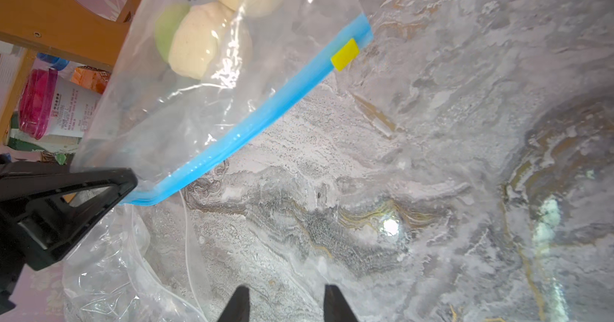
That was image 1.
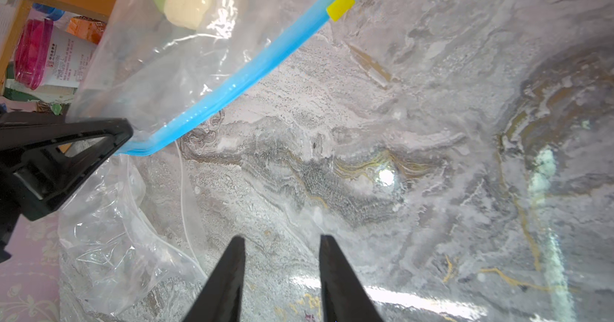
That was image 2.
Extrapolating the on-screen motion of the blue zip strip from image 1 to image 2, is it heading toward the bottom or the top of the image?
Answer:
The top.
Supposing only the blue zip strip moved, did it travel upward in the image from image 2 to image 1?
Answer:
No.
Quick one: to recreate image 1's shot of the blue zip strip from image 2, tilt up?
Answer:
Yes.
